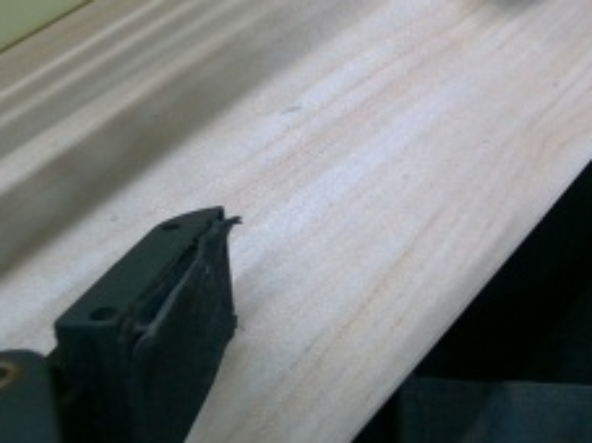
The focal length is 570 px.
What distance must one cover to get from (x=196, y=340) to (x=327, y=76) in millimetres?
76

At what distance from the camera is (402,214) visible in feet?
0.398

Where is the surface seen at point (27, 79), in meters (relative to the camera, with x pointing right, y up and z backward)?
(-0.057, 0.031, -0.132)

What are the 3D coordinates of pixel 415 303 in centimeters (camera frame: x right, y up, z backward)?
(2.4, -1.7, -11.3)

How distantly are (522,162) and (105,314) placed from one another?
98mm

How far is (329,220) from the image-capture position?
0.120 m

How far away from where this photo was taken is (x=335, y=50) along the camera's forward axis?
0.139 m

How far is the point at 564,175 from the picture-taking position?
126 mm

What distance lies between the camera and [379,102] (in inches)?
5.24

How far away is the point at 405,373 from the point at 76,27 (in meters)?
0.107

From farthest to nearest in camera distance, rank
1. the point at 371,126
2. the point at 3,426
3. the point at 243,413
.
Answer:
the point at 371,126 > the point at 243,413 > the point at 3,426

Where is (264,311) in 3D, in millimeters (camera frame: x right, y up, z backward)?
(-6, -17, -113)

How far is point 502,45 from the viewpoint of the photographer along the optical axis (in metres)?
0.142

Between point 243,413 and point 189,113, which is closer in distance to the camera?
point 243,413

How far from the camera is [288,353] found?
0.109m

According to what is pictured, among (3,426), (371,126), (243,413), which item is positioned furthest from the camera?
(371,126)

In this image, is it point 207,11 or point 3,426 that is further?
point 207,11

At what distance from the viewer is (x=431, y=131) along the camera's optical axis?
0.130 meters

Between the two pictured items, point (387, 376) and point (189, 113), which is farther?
point (189, 113)

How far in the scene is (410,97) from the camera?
0.439ft

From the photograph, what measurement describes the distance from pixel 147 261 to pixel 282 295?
0.039 metres

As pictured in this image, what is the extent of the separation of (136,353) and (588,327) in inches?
6.66

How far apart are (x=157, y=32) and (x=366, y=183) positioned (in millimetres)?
62
